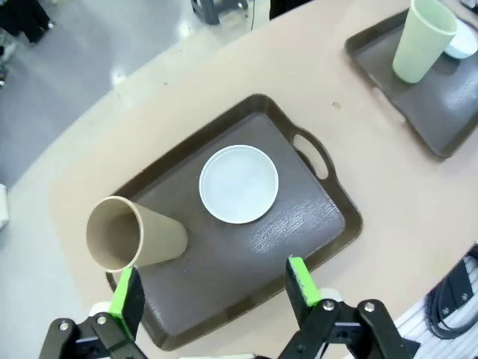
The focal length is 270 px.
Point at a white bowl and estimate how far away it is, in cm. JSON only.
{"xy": [239, 185], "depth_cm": 42.1}
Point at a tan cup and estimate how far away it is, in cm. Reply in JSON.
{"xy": [131, 235], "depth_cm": 37.9}
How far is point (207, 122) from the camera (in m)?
0.47
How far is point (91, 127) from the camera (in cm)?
156.6
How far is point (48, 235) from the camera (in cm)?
145.6
